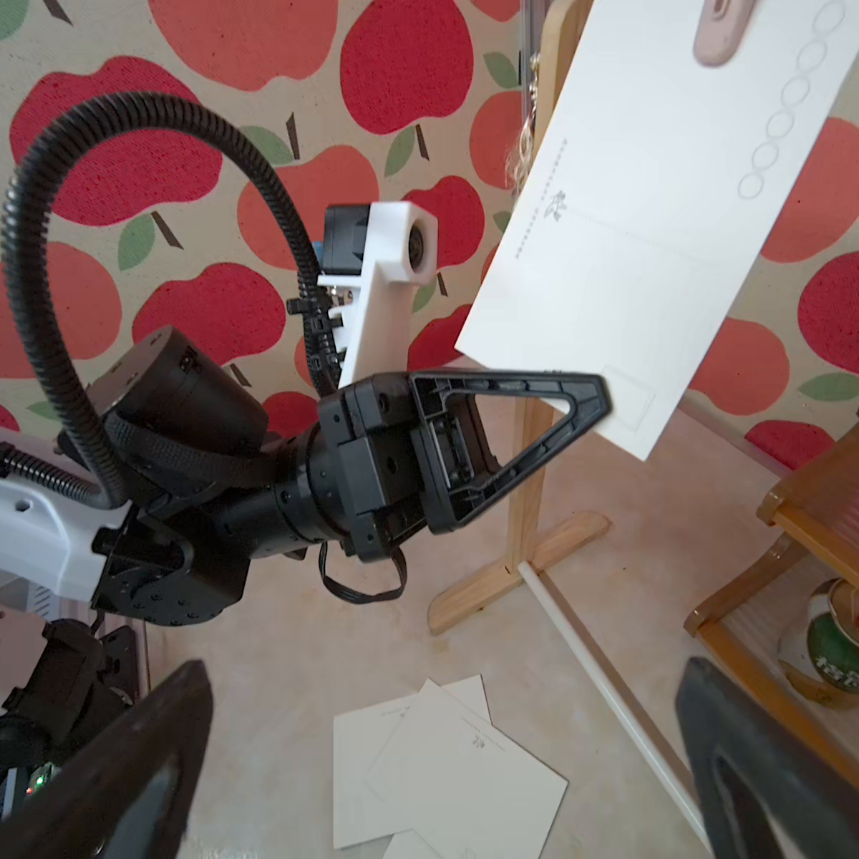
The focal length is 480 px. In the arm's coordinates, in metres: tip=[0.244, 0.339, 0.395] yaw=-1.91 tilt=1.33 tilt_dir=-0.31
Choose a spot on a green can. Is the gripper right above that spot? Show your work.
Green can: pixel (848, 648)
Going straight down, the gripper lands: below the picture
Error right in the picture ~ 0.252 m
Error up in the picture ~ 0.119 m
Picture right, in the arm's axes = (cos(yaw), sin(yaw)) = (cos(-1.91), sin(-1.91)) = (-0.333, -0.943)
Picture up, in the arm's axes = (-sin(yaw), cos(yaw)) = (0.943, -0.333)
Move = error right * picture right + error up * picture up = 0.252 * (-0.333, -0.943) + 0.119 * (0.943, -0.333) = (0.028, -0.277) m
Target = tip + move = (0.244, 0.339) + (0.028, -0.277) = (0.272, 0.062) m
Distance to move = sqrt(0.028**2 + (-0.277)**2) = 0.278 m
Lined up (within 0.02 m)? 0.278 >= 0.02, so no
